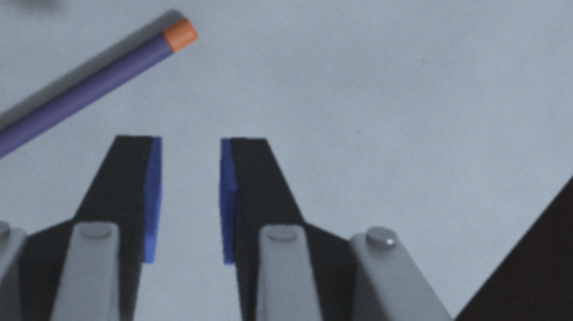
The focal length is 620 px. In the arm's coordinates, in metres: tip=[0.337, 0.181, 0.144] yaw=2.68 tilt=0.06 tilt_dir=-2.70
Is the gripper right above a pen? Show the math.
Pen: pixel (76, 96)
Going straight down, the gripper lands at: (184, 93)
Error right in the picture: about -0.037 m
Error up in the picture: about 0.001 m
Picture right, in the arm's axes = (cos(yaw), sin(yaw)) = (cos(2.68), sin(2.68)) = (-0.895, 0.445)
Picture up, in the arm's axes = (-sin(yaw), cos(yaw)) = (-0.445, -0.895)
Move = error right * picture right + error up * picture up = -0.037 * (-0.895, 0.445) + 0.001 * (-0.445, -0.895) = (0.033, -0.017) m
New position = tip + move = (0.337, 0.181) + (0.033, -0.017) = (0.370, 0.164) m
Distance to move = sqrt(0.033^2 + (-0.017)^2) = 0.037 m
Lined up (within 0.02 m)? 0.037 >= 0.02, so no
